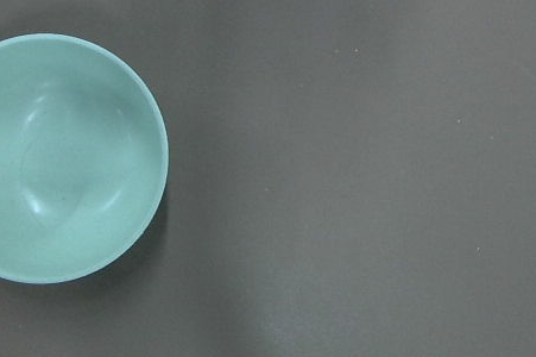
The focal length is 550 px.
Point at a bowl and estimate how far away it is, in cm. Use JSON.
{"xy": [43, 152], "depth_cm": 34.6}
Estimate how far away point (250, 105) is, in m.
0.359
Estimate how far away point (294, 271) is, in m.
0.357
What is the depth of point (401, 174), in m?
0.362
